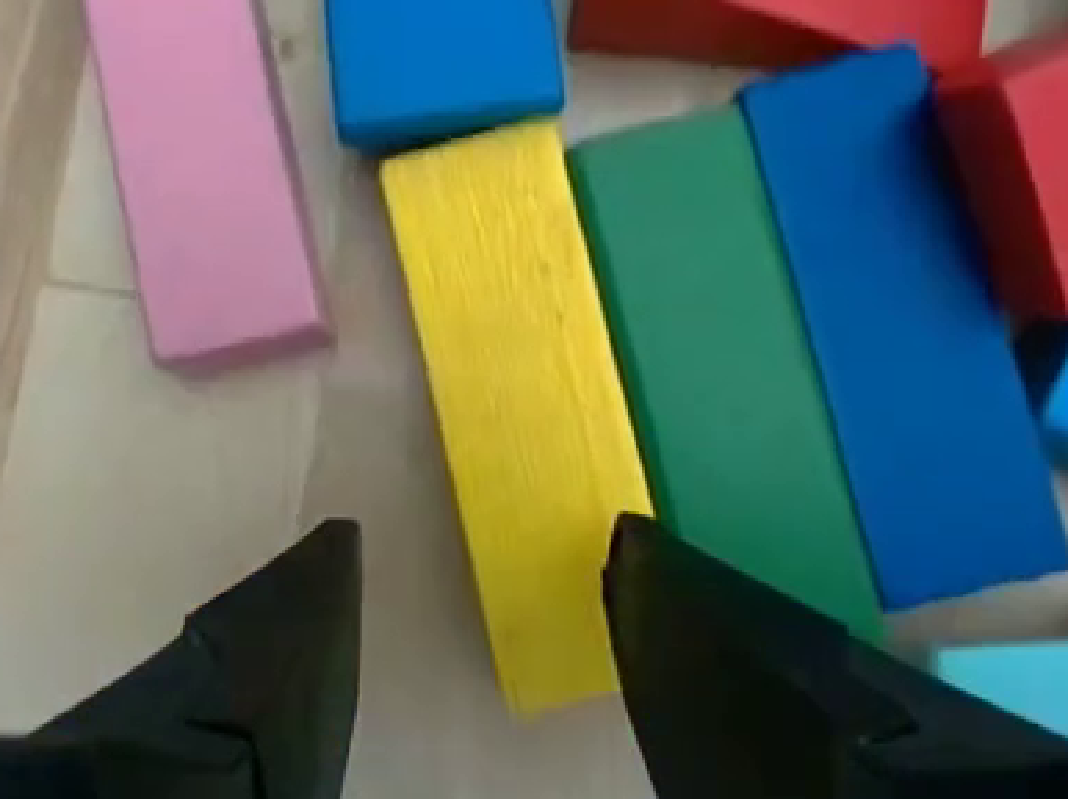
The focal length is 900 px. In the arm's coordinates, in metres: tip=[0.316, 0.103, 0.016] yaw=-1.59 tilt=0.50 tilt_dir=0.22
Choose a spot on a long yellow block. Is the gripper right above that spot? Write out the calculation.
Long yellow block: pixel (518, 407)
Spot straight below the gripper: (500, 546)
Gap right in the image: about 0.003 m
Gap up in the image: about 0.018 m
Image right, in the arm's axes = (cos(yaw), sin(yaw)) = (cos(-1.59), sin(-1.59)) = (-0.019, -1.000)
Image up, in the arm's axes = (-sin(yaw), cos(yaw)) = (1.000, -0.019)
Move = gap right * image right + gap up * image up = 0.003 * (-0.019, -1.000) + 0.018 * (1.000, -0.019) = (0.018, -0.003) m
Target = tip + move = (0.316, 0.103) + (0.018, -0.003) = (0.334, 0.100) m
Distance to move = sqrt(0.018^2 + (-0.003)^2) = 0.018 m
Lined up (within 0.02 m)? 0.018 < 0.02, so yes
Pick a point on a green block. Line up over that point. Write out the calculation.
Green block: pixel (717, 366)
Spot straight below the gripper: (500, 546)
Gap right in the image: about 0.030 m
Gap up in the image: about 0.023 m
Image right, in the arm's axes = (cos(yaw), sin(yaw)) = (cos(-1.59), sin(-1.59)) = (-0.019, -1.000)
Image up, in the arm's axes = (-sin(yaw), cos(yaw)) = (1.000, -0.019)
Move = gap right * image right + gap up * image up = 0.030 * (-0.019, -1.000) + 0.023 * (1.000, -0.019) = (0.022, -0.030) m
Target = tip + move = (0.316, 0.103) + (0.022, -0.030) = (0.338, 0.073) m
Distance to move = sqrt(0.022^2 + (-0.030)^2) = 0.037 m
Already lined up (within 0.02 m)? 0.037 >= 0.02, so no
